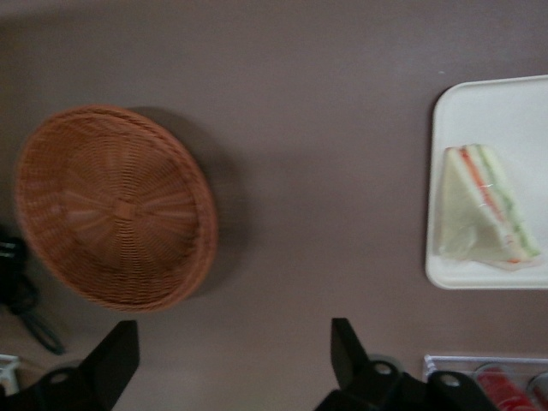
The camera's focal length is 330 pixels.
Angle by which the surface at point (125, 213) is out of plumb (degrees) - 88 degrees
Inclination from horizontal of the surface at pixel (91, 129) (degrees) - 54 degrees
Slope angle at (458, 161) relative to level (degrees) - 1 degree
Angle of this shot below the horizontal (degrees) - 71 degrees
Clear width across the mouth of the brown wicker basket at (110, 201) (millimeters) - 275 millimetres
